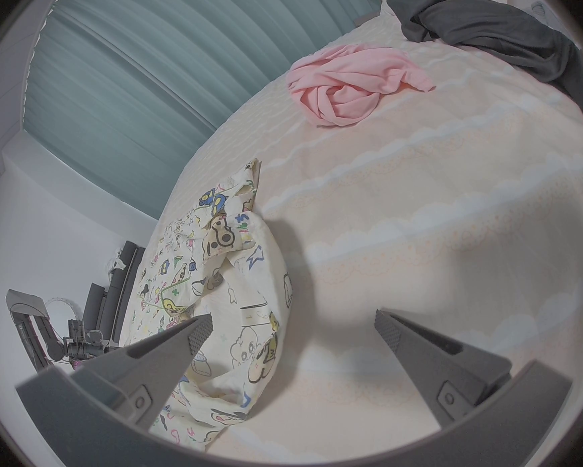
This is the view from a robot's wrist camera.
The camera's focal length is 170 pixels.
Please report the distance between the lens and the surface at (413, 163). (Unit: m) Leave out the unit.
Answer: 0.112
The surface at (229, 310) to the surface at (140, 202), how far? (Unit: m) Leave out the unit.
Answer: 2.503
Could you estimate how far the surface at (262, 281) is from the camera? (Unit: m) Leave out the unit.
Answer: 0.112
